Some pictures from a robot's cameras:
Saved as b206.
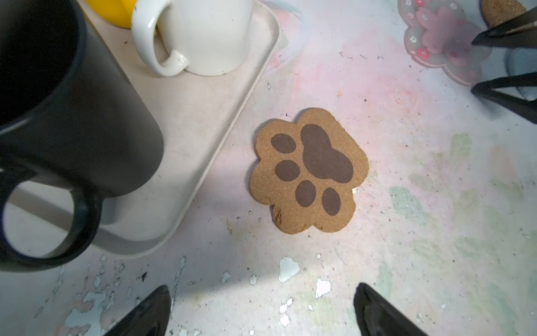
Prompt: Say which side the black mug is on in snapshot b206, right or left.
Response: Left.

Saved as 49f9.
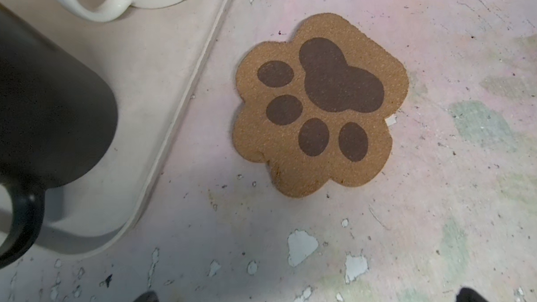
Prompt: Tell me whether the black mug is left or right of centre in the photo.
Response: Left.

